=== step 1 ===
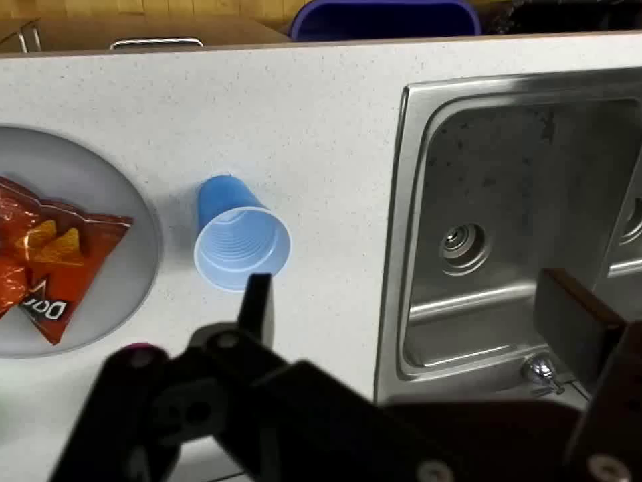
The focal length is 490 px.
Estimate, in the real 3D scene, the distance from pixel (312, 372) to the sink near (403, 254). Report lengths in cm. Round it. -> Straight-line distance, pixel (312, 372) to the sink near (403, 254): 58 cm.
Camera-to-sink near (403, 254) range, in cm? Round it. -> Seen from the camera, the sink near (403, 254) lies at a depth of 66 cm.
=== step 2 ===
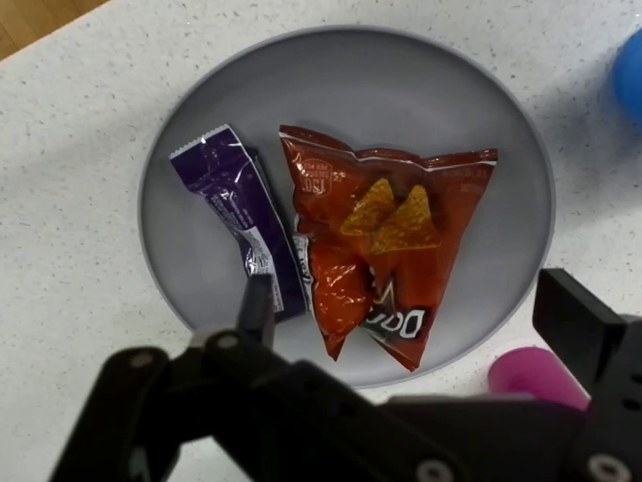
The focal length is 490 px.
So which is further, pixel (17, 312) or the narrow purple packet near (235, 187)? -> Of the two, pixel (17, 312) and the narrow purple packet near (235, 187), the farther is pixel (17, 312).
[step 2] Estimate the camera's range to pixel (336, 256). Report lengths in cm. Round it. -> From where the picture was taken, pixel (336, 256) is about 29 cm away.
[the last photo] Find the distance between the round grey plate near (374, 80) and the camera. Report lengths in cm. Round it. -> The camera is separated from the round grey plate near (374, 80) by 28 cm.
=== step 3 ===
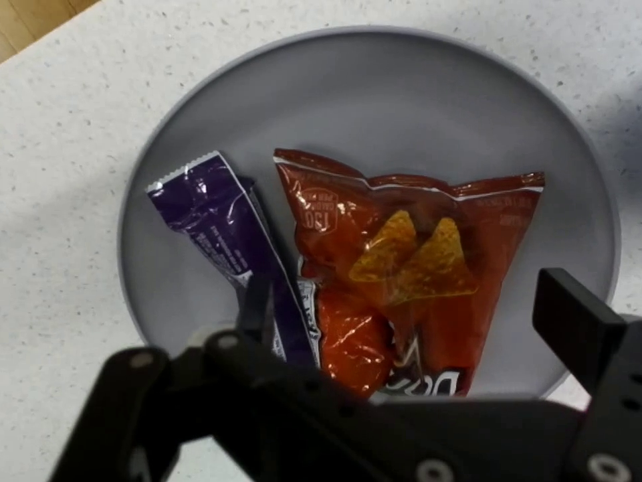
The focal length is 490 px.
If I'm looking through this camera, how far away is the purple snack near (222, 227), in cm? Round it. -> The distance from the camera to the purple snack near (222, 227) is 24 cm.
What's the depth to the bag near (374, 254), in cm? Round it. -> The bag near (374, 254) lies at roughly 21 cm from the camera.
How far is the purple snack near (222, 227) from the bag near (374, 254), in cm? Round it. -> Taking depth into account, the purple snack near (222, 227) and the bag near (374, 254) are 8 cm apart.
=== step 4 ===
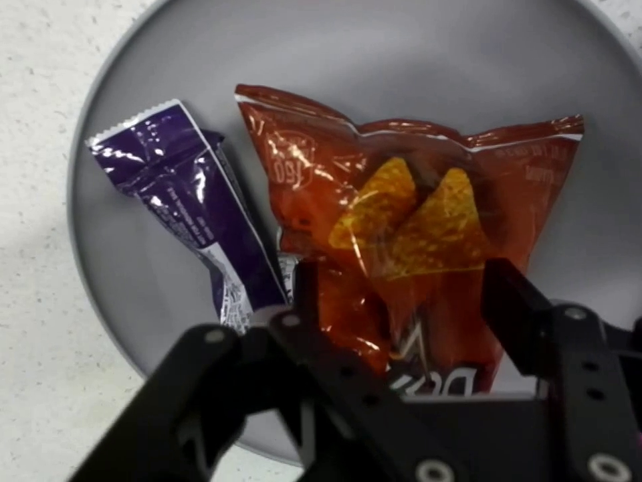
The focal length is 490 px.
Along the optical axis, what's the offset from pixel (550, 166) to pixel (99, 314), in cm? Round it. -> Seen from the camera, pixel (99, 314) lies further off than pixel (550, 166) by about 6 cm.
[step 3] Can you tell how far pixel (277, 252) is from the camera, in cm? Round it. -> Pixel (277, 252) appears at a camera distance of 27 cm.
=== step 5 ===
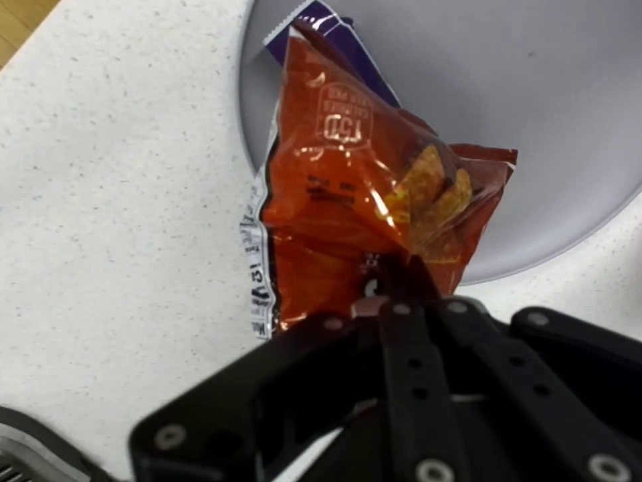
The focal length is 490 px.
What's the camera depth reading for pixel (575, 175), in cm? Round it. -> Pixel (575, 175) lies at roughly 32 cm from the camera.
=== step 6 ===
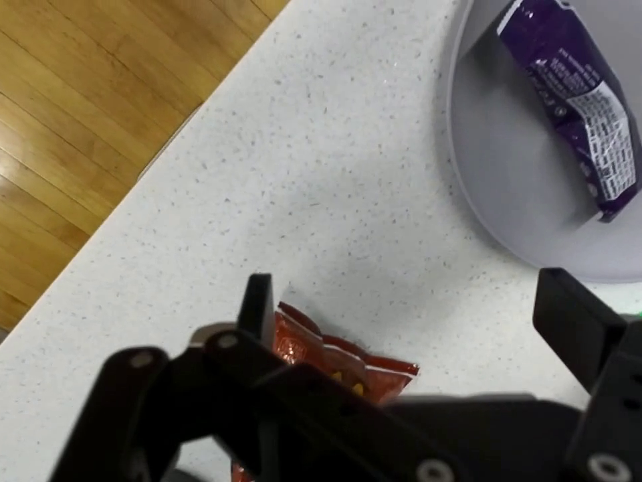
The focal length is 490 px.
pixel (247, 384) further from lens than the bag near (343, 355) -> No
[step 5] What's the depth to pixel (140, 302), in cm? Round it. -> The range from the camera to pixel (140, 302) is 37 cm.
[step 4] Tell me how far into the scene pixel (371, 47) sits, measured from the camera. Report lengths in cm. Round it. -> Along the camera's viewing axis, pixel (371, 47) is 19 cm out.
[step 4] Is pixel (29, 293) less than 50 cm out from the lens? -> Yes
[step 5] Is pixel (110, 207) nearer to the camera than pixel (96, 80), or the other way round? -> Looking at pixel (96, 80) and pixel (110, 207), the camera sits closer to pixel (96, 80).
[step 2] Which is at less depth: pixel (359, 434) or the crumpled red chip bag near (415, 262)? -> From the camera's viewpoint, the closer of pixel (359, 434) and the crumpled red chip bag near (415, 262) is pixel (359, 434).
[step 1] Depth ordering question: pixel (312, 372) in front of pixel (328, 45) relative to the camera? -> Yes
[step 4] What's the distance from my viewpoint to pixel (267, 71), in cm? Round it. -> Relative to the camera, pixel (267, 71) sits at a depth of 20 cm.
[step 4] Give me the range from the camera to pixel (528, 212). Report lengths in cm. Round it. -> The camera depth at pixel (528, 212) is 18 cm.
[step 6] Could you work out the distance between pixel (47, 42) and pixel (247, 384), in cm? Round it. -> In the real scene, pixel (47, 42) and pixel (247, 384) are separated by 119 cm, point to point.
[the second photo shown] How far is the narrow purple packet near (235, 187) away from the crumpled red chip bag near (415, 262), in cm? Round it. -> Measured point to point, the narrow purple packet near (235, 187) and the crumpled red chip bag near (415, 262) are 11 cm apart.
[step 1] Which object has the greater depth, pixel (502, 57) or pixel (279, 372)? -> Between pixel (502, 57) and pixel (279, 372), the object deeper in the scene is pixel (502, 57).
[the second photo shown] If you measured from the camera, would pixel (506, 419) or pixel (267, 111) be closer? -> Weighing pixel (506, 419) against pixel (267, 111) for camera distance, the nearer is pixel (506, 419).
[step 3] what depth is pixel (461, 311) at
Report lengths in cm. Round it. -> Pixel (461, 311) is at a depth of 23 cm.
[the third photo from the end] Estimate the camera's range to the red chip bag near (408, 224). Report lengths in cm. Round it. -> From the lens, the red chip bag near (408, 224) is about 17 cm away.
